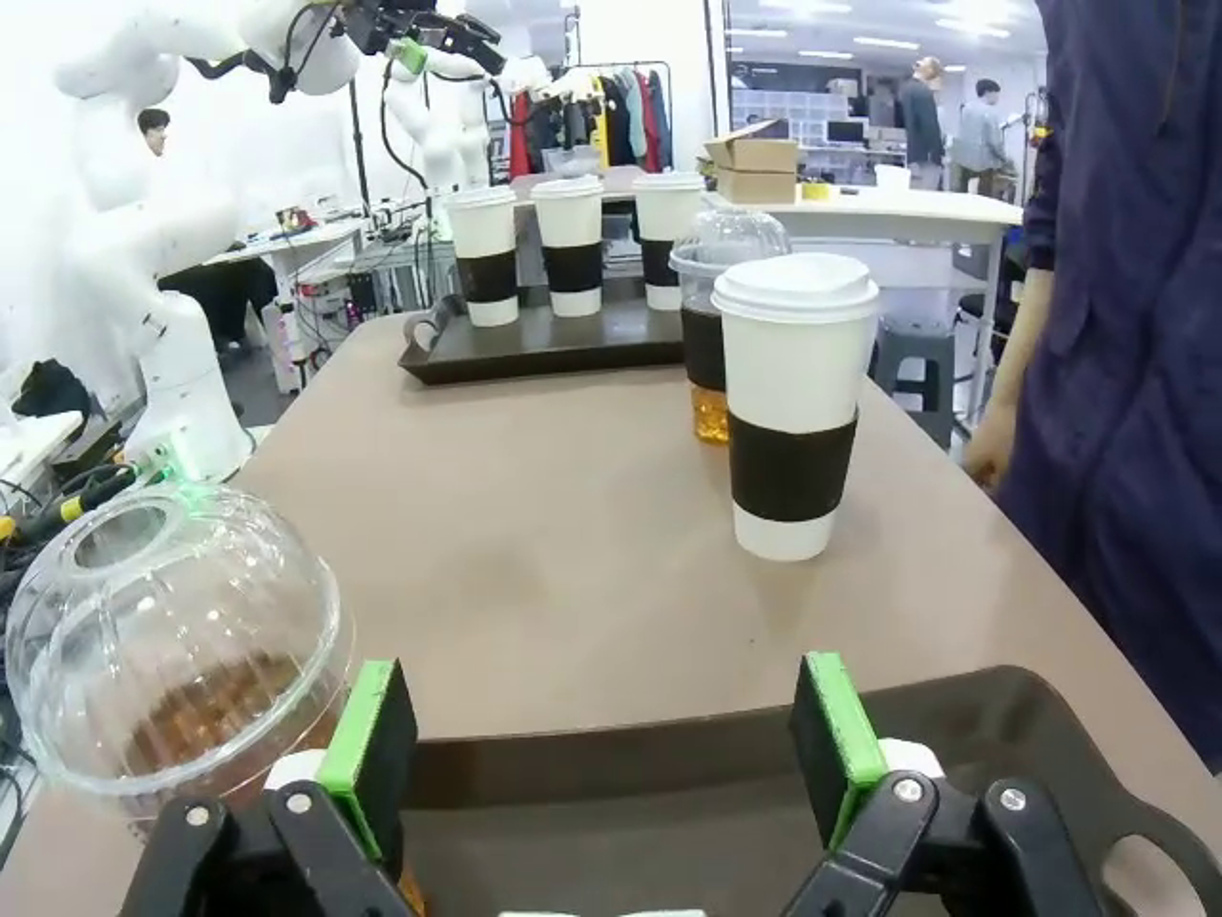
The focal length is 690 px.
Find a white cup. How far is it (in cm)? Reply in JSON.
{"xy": [799, 314], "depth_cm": 31.8}
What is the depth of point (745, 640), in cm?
34.8
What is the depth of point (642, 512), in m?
0.462
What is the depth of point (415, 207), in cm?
254.7
